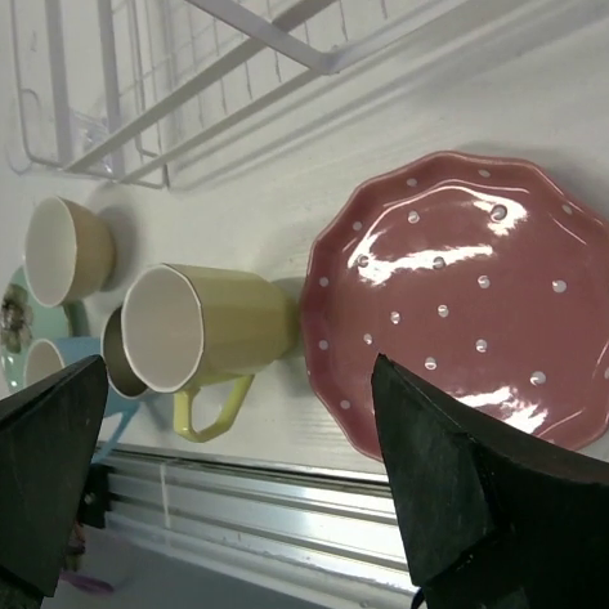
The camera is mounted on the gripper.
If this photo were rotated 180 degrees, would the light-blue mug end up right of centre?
yes
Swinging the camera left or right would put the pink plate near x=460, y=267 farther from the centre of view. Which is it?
left
